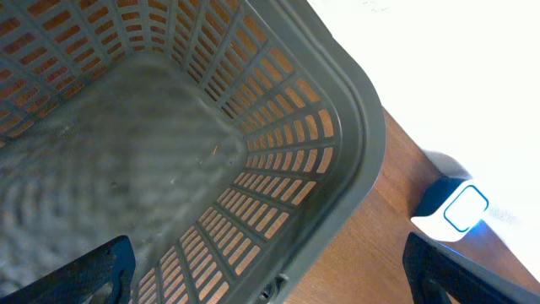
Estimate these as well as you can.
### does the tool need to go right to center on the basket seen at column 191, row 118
no

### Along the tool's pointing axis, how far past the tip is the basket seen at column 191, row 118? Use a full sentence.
Looking down the gripper's axis, the fingertips are behind the basket seen at column 191, row 118 by 0.327 metres.

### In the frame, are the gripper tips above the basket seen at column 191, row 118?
No.

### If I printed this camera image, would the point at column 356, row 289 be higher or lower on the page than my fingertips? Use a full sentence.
In the camera image, the point at column 356, row 289 appears lower than the fingertips.

